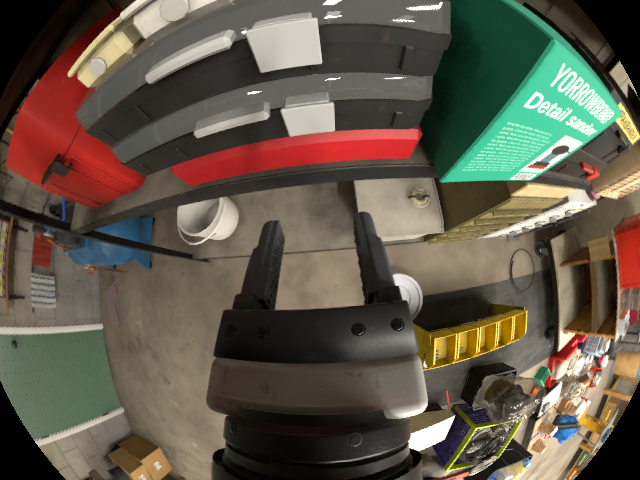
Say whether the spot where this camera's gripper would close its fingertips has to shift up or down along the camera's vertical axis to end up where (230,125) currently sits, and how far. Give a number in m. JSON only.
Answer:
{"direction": "up", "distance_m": 0.083}

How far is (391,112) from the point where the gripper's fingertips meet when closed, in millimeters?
127

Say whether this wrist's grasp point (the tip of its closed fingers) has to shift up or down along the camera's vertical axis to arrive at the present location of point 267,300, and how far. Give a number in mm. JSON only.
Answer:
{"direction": "down", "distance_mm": 36}

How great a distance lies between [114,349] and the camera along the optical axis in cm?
105.4

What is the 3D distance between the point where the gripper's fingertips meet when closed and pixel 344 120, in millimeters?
110

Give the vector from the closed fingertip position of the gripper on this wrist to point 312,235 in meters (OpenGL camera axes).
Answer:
(-0.031, 0.011, -0.795)

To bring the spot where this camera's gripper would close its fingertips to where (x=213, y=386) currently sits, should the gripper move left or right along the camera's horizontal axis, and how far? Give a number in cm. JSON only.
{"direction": "left", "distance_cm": 3.3}

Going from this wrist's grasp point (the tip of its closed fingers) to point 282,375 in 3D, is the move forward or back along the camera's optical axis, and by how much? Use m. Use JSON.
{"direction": "back", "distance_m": 0.077}

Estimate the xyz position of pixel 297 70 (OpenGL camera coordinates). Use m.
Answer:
(-0.016, 0.121, -0.115)

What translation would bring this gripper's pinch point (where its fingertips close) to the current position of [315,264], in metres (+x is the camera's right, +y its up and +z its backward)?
(-0.021, -0.131, -0.916)

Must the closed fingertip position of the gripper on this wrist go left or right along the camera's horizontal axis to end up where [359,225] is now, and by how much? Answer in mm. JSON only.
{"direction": "right", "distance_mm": 23}

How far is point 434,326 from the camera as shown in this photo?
924mm

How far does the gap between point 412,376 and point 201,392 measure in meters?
1.531

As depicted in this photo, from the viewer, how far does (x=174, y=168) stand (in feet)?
0.667

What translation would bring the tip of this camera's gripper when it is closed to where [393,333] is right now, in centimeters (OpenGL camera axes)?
(2.5, -3.8, 7.1)

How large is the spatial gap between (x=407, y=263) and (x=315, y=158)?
926 millimetres

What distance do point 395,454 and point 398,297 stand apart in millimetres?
58

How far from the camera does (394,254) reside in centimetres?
101.8

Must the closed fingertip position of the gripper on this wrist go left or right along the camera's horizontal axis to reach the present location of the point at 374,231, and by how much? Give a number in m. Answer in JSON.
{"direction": "right", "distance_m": 0.030}

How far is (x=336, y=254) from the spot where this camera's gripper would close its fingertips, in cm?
92.3
